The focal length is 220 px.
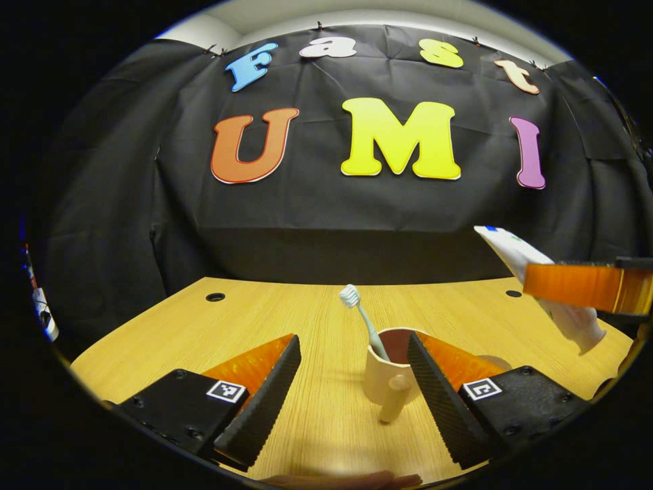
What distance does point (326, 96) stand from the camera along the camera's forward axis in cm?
52.3

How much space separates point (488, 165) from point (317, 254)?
579 mm

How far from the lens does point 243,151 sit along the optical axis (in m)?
0.564

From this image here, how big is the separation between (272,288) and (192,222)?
359 mm

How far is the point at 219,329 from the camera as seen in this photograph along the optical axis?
0.345 m

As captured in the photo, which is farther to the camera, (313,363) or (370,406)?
(313,363)

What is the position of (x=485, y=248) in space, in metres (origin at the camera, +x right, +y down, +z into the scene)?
(0.471, 0.007, 0.525)

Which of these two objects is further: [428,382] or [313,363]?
[313,363]

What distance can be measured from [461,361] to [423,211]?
50.0 cm

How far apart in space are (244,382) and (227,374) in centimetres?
1.3

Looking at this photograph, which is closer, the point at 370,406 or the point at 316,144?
the point at 370,406

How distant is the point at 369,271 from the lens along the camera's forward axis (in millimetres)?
562

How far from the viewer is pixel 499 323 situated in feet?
1.009

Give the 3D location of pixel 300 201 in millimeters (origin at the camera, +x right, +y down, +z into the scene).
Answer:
(-70, -129, 554)

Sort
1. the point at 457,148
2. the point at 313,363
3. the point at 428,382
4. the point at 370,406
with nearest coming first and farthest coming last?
1. the point at 428,382
2. the point at 370,406
3. the point at 313,363
4. the point at 457,148

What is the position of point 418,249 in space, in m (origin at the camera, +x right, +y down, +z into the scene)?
(0.243, 0.012, 0.538)

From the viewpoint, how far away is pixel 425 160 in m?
0.508

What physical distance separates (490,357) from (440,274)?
350mm

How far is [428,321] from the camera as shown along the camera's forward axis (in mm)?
366

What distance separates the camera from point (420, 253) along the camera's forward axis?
540 mm

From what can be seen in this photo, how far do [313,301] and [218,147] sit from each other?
59.7 centimetres

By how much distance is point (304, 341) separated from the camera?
12.89 inches

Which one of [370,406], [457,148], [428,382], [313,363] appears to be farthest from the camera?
[457,148]
